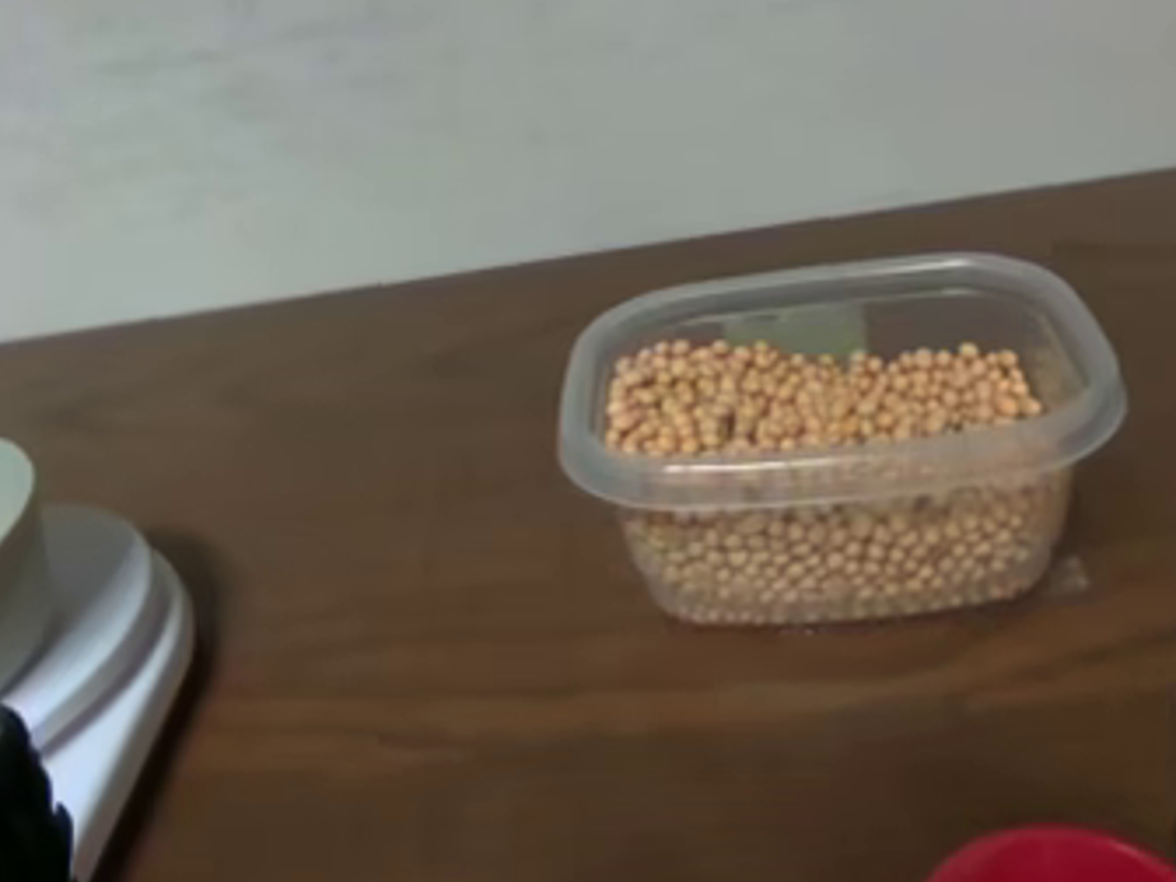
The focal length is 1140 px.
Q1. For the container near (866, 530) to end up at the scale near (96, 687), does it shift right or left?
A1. left

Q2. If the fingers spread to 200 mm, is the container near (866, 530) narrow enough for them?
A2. yes

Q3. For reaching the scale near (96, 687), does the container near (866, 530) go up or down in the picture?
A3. down

